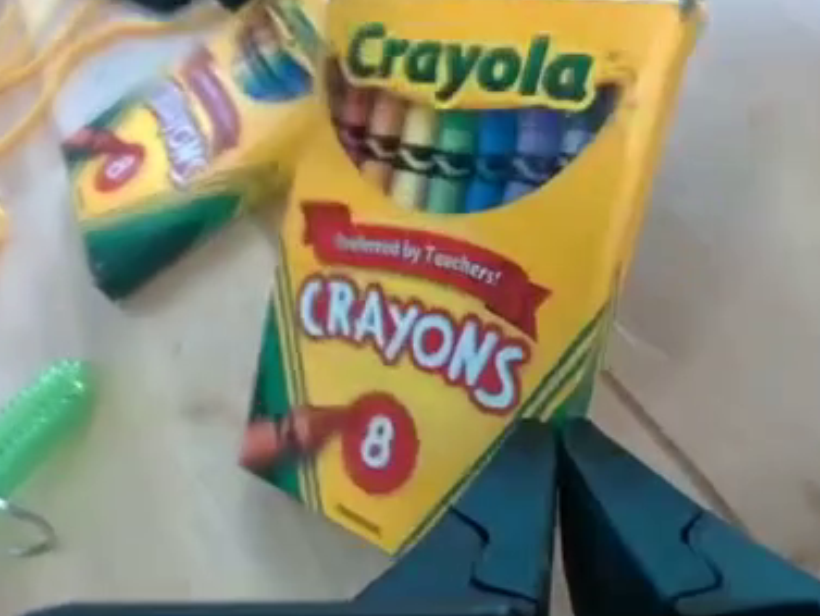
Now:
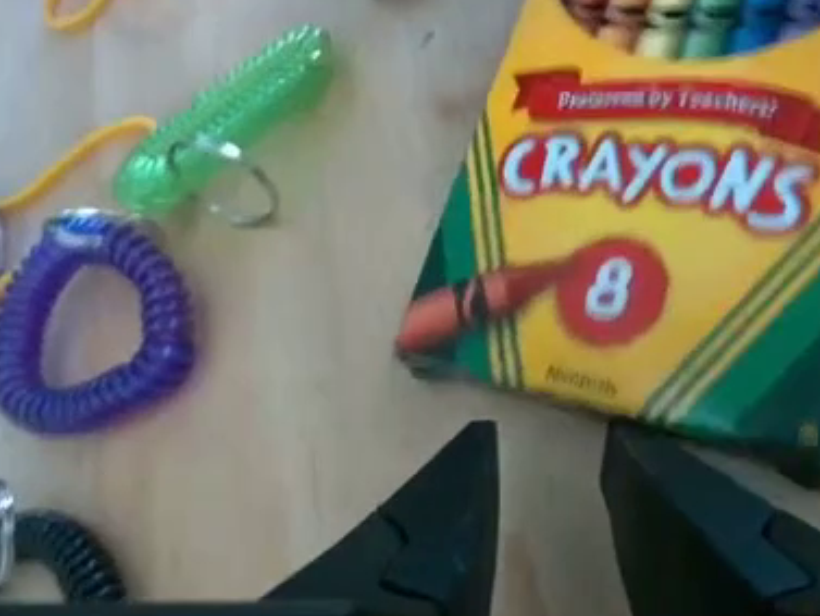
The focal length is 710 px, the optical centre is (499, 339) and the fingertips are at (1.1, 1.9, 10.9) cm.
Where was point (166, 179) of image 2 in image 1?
out of view
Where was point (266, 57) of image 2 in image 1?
[30, 394]
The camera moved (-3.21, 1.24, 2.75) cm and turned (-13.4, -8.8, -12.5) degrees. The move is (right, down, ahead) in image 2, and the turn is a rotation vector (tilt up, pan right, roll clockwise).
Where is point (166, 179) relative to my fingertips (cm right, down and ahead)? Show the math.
Match in image 1: out of view, so can't triangulate
Depth by eye ≈ 15.7 cm
Right of the camera = (x - centre x) · depth / focal length = (166 - 499) · 15.7 / 710 = -7.4 cm
Down from the camera = (y - centre y) · depth / focal length = (179 - 339) · 15.7 / 710 = -3.5 cm
Offset = (right, down, depth) - fingertips = (-7.4, -3.5, 15.7) - (1.1, 1.9, 10.9) = (-8.5, -5.4, 4.8) cm
If I closed now, would that point be between the fingertips? no
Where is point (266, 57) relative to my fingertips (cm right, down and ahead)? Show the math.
Match in image 1: (30, 394)
Lens distortion: small
Without the rotation = (30, 394) rotated by (13.4, 8.8, 12.5) degrees = (180, 144)
Parallax in y = 144 - 57 = 87 px
Pixels from centre = 144 - 339 = -195 px
Depth = (focal length · move down - pixels from centre · move ahead) / parallax = (710 · 1.24 - (-195) · 2.75) / 87 = (880.4 - (-536.25)) / 87 = 1416.65 / 87 = 16.3 cm
Right of the camera = (x - centre x) · depth / focal length = (266 - 499) · 16.3 / 710 = -5.3 cm
Down from the camera = (y - centre y) · depth / focal length = (57 - 339) · 16.3 / 710 = -6.5 cm
Offset = (right, down, depth) - fingertips = (-5.3, -6.5, 16.3) - (1.1, 1.9, 10.9) = (-6.4, -8.4, 5.4) cm
If I closed now, would that point be between the fingertips? no
